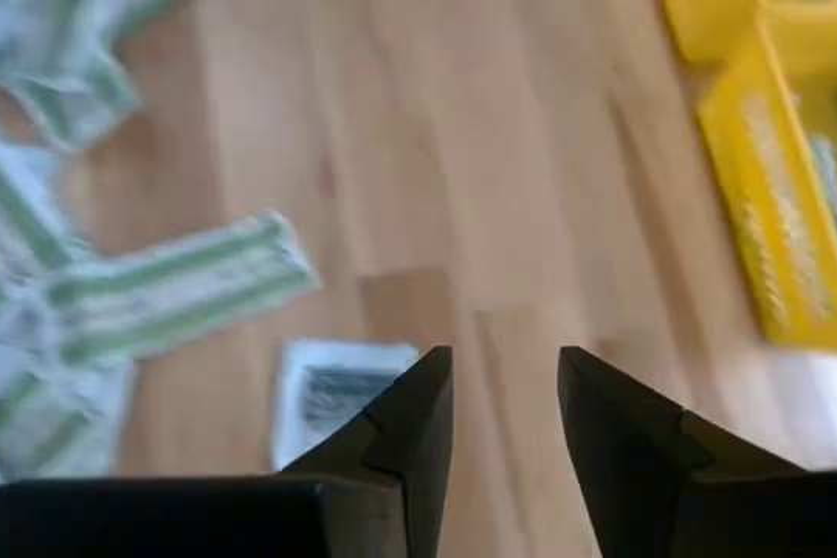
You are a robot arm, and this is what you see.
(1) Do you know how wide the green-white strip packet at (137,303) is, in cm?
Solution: 3.5 cm.
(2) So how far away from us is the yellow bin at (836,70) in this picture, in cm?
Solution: 25.5 cm.
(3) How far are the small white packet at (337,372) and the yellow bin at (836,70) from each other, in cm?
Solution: 28.5 cm.
